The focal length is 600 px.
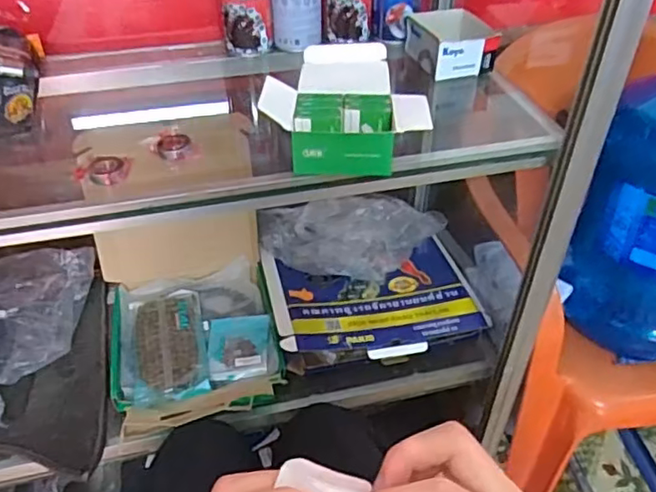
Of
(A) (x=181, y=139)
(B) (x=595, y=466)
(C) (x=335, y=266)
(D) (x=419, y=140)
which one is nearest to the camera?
(A) (x=181, y=139)

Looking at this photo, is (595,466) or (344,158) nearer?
(344,158)

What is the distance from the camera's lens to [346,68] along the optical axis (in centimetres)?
62.8

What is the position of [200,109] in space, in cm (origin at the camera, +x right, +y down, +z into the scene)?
(-18.7, -20.0, 87.9)

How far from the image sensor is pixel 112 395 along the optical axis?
0.784 metres

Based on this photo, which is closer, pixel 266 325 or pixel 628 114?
pixel 628 114

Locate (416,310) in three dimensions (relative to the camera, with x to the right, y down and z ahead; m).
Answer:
(0.127, 0.092, 0.858)

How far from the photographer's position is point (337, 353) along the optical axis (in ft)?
2.607

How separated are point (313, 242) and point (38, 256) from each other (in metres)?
0.385

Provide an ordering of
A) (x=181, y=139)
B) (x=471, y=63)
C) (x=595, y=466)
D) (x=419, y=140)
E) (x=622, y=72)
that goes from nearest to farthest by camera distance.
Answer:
1. (x=622, y=72)
2. (x=181, y=139)
3. (x=471, y=63)
4. (x=419, y=140)
5. (x=595, y=466)

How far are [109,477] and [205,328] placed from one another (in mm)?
388

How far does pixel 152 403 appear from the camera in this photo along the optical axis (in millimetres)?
757

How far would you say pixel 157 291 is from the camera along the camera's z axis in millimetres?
945

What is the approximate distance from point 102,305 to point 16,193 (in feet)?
0.776

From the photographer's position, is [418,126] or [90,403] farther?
[90,403]

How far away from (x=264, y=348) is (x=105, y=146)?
1.195 feet

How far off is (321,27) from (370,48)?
0.152 metres

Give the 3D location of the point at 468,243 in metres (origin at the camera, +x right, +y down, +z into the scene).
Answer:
(0.252, -0.004, 1.076)

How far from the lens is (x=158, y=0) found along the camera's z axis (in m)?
1.527

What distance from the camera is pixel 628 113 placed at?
0.755 meters

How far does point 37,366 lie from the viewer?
780 mm

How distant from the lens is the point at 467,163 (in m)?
0.658

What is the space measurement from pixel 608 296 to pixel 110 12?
1.313 metres
